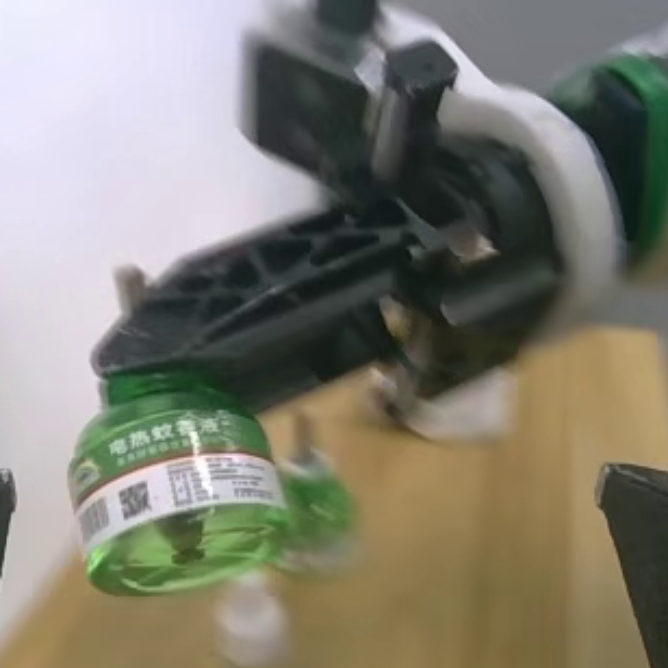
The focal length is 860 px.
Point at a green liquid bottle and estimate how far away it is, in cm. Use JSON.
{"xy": [176, 482], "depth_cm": 15.9}
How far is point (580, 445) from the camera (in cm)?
46.7
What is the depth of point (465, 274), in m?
0.199
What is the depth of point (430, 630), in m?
0.361
